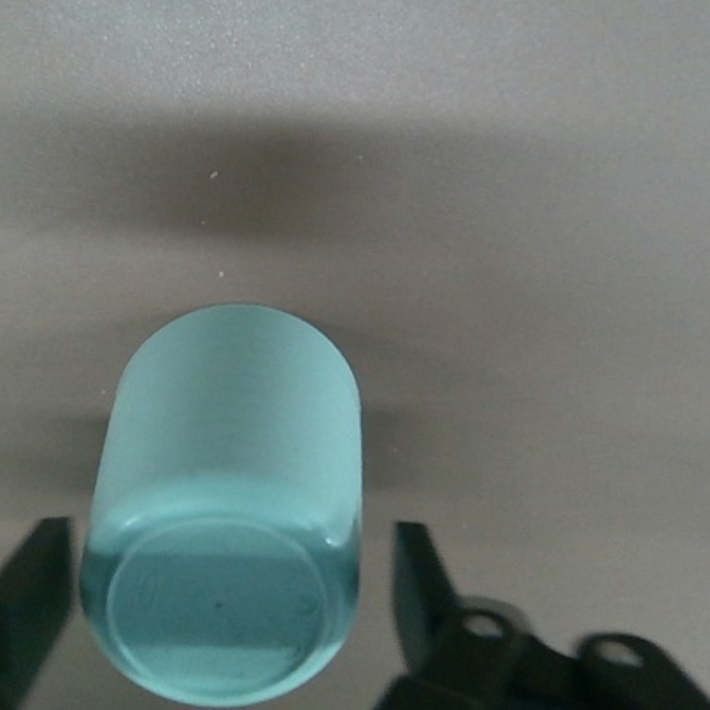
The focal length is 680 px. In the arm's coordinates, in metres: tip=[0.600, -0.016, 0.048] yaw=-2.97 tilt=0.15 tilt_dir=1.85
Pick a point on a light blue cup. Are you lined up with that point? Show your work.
Light blue cup: at (218, 572)
Spot straight below the gripper: (238, 549)
Offset right in the picture: about -0.002 m
Offset up in the picture: about 0.016 m, after correcting for the viewing angle (in raw pixels, the point is below the landing spot)
Picture right, in the arm's axes = (cos(yaw), sin(yaw)) = (cos(-2.97), sin(-2.97)) = (-0.985, -0.171)
Picture up, in the arm's axes = (-sin(yaw), cos(yaw)) = (0.171, -0.985)
Move = offset right * picture right + offset up * picture up = -0.002 * (-0.985, -0.171) + 0.016 * (0.171, -0.985) = (0.005, -0.015) m
New position = tip + move = (0.600, -0.016) + (0.005, -0.015) = (0.605, -0.031) m
Distance to move = sqrt(0.005^2 + (-0.015)^2) = 0.016 m
Lined up (within 0.02 m)? 0.016 < 0.02, so yes
